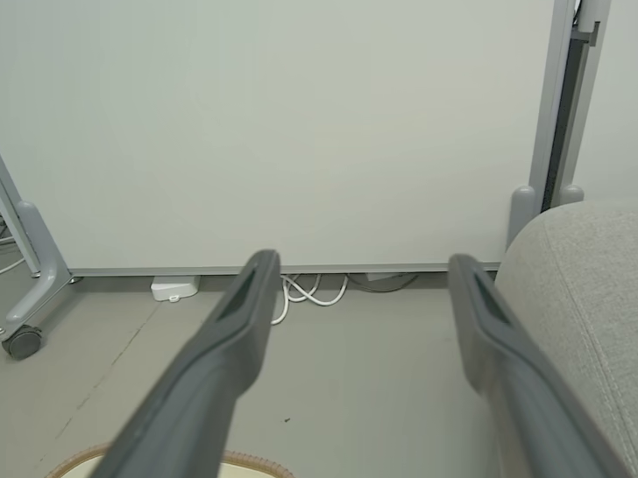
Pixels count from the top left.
the depth at the surface at (368, 384)? (in centimetres)
=> The surface at (368, 384) is at a depth of 68.8 cm.
Checking: how far is the surface at (378, 400) from my camera right now? (in centimetres)
=> In camera coordinates, the surface at (378, 400) has a depth of 65.9 cm.
Estimate the camera's range to the surface at (457, 201). (in centimetres)
=> From the viewpoint of this photo, the surface at (457, 201) is 73.7 cm away.
What's the z-distance of the surface at (343, 239) from the camera? (in centimetres)
=> The camera sees the surface at (343, 239) at a depth of 81.6 cm.
